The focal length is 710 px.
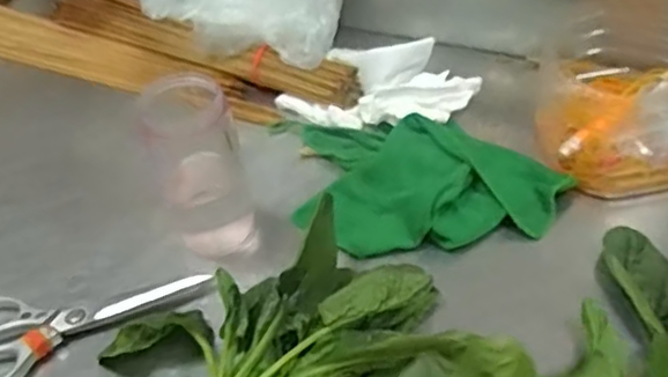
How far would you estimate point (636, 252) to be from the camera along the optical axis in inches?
21.23

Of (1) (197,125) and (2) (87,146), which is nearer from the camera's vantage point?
(1) (197,125)

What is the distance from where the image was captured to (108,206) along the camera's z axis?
0.613 meters

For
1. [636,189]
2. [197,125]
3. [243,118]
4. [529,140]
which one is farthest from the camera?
[243,118]

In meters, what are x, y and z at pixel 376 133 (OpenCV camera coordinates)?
(0.039, -0.051, 0.660)

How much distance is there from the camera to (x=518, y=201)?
1.881 feet

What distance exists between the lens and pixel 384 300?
0.442 metres

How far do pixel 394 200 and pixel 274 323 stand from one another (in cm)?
17.6

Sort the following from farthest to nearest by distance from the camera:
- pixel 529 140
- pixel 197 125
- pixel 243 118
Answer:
1. pixel 243 118
2. pixel 529 140
3. pixel 197 125

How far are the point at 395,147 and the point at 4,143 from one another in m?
0.377

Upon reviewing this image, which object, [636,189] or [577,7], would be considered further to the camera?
[577,7]

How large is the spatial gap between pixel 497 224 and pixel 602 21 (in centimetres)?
23.7

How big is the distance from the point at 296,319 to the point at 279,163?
22.9 centimetres

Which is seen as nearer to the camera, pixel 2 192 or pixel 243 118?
pixel 2 192

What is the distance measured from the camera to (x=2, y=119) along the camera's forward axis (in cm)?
70.5

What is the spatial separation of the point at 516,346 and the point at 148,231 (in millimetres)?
409

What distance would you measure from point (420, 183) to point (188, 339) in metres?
0.225

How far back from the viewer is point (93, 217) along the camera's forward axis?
1.997 ft

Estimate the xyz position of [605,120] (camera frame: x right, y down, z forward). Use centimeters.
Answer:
(22.3, -5.6, 58.3)

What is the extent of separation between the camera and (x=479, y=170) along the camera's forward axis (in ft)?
1.904

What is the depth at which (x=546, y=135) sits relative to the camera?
609 mm

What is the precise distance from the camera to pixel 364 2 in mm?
834

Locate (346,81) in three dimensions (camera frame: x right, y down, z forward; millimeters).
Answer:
(12, -101, 672)
